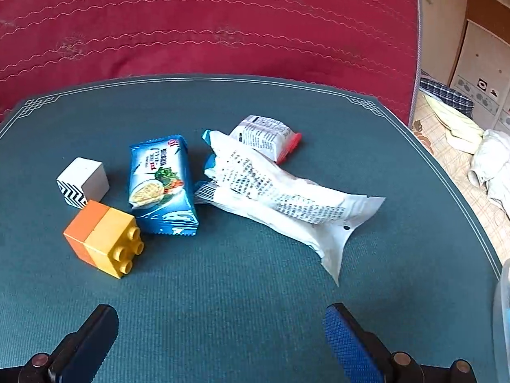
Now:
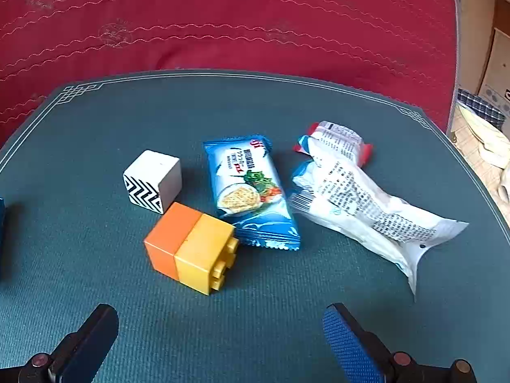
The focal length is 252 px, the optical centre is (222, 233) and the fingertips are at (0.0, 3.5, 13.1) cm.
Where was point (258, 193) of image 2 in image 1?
[163, 187]
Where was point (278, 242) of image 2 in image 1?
[177, 229]
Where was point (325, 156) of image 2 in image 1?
[224, 146]
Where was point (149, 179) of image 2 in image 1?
[75, 182]
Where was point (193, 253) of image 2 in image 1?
[97, 240]
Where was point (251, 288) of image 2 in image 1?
[157, 271]
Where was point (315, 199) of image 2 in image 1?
[218, 188]
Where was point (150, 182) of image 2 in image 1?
[75, 185]
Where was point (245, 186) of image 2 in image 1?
[154, 181]
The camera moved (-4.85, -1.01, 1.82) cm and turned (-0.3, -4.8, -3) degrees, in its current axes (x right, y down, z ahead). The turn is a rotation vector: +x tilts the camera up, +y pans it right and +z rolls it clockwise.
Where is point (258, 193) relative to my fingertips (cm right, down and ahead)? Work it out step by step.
Match in image 1: (163, 187)
Lens distortion: small
Without the rotation = (163, 187) rotated by (0.3, 4.8, 3) degrees = (187, 184)
Shift in x = 187 − 258 = -71 px
Pixels from centre = 187 − 222 = -35 px
Depth = (focal length × move right − pixels from centre × move ahead) ÷ shift = (252 × (-4.85) − (-35) × 1.82) ÷ (-71) = (-1222.2 − (-63.7)) ÷ (-71) = -1158.5 ÷ (-71) = 16.3 cm
Right of the camera = (x − centre x) × depth ÷ focal length = (258 − 222) × 16.3 ÷ 252 = 2.3 cm
Down from the camera = (y − centre y) × depth ÷ focal length = (193 − 233) × 16.3 ÷ 252 = -2.6 cm
Offset = (right, down, depth) − fingertips = (2.3, -2.6, 16.3) − (0.0, 3.5, 13.1) = (2.3, -6.1, 3.2) cm
Would the fingertips close on that exact spot? no
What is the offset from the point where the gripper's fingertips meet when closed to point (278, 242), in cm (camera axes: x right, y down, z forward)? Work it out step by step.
Match in image 1: (177, 229)
Lens distortion: small
Without the rotation = (177, 229) rotated by (0.3, 4.8, 3) degrees = (199, 226)
Shift in x = 199 − 278 = -79 px
Pixels from centre = 199 − 222 = -23 px
Depth = (focal length × move right − pixels from centre × move ahead) ÷ shift = (252 × (-4.85) − (-23) × 1.82) ÷ (-79) = (-1222.2 − (-41.86)) ÷ (-79) = -1180.34 ÷ (-79) = 14.9 cm
Right of the camera = (x − centre x) × depth ÷ focal length = (278 − 222) × 14.9 ÷ 252 = 3.3 cm
Down from the camera = (y − centre y) × depth ÷ focal length = (242 − 233) × 14.9 ÷ 252 = 0.5 cm
Offset = (right, down, depth) − fingertips = (3.3, 0.5, 14.9) − (0.0, 3.5, 13.1) = (3.3, -3.0, 1.8) cm
Would the fingertips close on that exact spot? no
